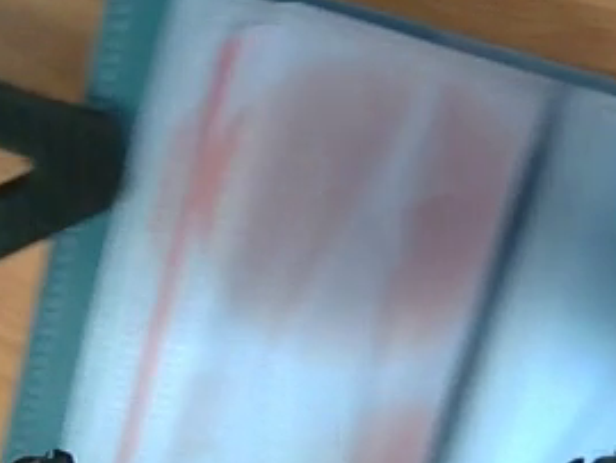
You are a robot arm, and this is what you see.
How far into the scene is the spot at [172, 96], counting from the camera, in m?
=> Around 0.149 meters
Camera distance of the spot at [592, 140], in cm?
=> Around 14.8 centimeters
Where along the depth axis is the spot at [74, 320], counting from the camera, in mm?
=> Around 159 millimeters
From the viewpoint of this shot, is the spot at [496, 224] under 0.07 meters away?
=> No
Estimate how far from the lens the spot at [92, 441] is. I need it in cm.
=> Around 16.0 centimeters
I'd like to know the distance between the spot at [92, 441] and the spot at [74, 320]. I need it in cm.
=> Around 2.2 centimeters
